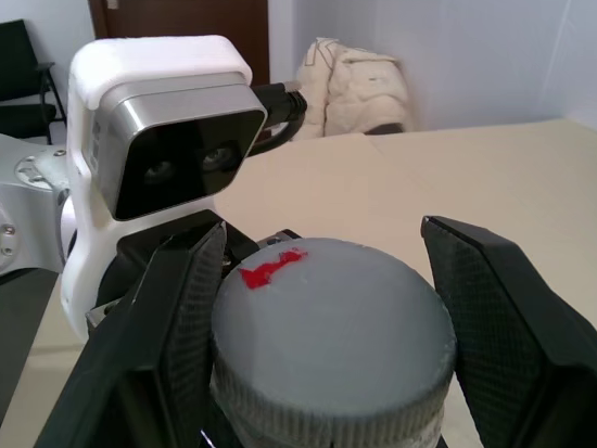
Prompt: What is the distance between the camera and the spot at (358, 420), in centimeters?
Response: 6.5

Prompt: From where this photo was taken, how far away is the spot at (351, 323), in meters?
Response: 0.078

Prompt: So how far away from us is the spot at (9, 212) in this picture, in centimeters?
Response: 18.1

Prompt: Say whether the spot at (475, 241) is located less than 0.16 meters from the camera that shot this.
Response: yes

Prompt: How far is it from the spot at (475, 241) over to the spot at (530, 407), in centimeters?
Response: 2.8

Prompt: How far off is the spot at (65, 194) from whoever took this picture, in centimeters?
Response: 17.6

